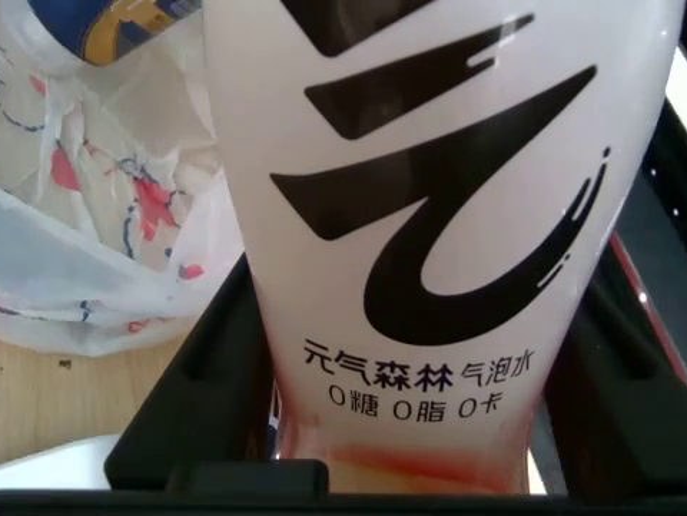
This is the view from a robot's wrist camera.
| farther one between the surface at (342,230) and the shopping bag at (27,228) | The shopping bag at (27,228). |
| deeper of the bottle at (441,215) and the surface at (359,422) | The surface at (359,422). |
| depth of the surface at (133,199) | 0.318 m. |
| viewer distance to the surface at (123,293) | 0.224 m. |
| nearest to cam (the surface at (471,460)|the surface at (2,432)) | The surface at (471,460). |
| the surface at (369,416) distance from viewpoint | 0.080 m. |
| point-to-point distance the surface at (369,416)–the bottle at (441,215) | 0.039 m. |
